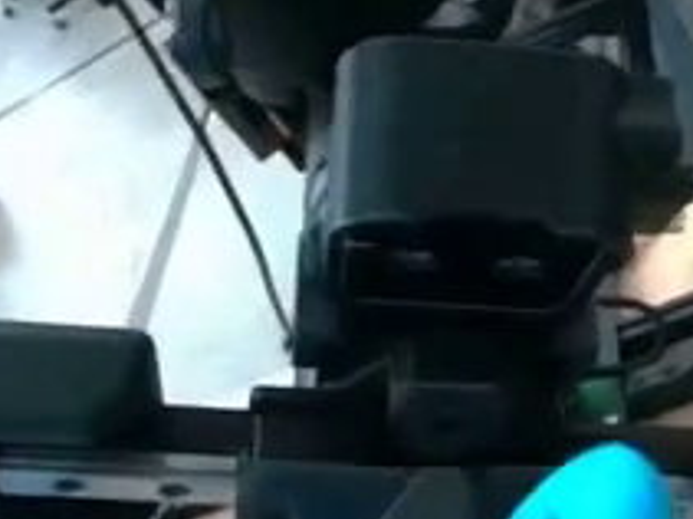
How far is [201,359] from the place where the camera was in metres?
2.677

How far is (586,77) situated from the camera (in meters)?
0.178

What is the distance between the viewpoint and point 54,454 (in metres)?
0.195

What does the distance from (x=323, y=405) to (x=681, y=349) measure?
507 mm

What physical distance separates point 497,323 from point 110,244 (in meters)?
3.454

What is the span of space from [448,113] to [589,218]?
0.029 metres

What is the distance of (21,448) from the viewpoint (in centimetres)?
19.2

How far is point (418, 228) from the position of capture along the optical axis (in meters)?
0.174

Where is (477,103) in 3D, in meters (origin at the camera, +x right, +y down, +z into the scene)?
(0.022, -0.025, 0.176)

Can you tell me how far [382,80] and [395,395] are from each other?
0.191 ft

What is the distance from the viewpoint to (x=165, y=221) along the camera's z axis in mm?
3439

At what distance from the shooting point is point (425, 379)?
196 mm

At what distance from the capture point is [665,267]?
73.7 cm

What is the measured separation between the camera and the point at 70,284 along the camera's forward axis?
11.519ft

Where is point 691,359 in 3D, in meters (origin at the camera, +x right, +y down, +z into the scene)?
(0.212, 0.062, 0.638)

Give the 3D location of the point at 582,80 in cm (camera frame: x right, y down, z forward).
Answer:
(4.0, -2.9, 17.8)
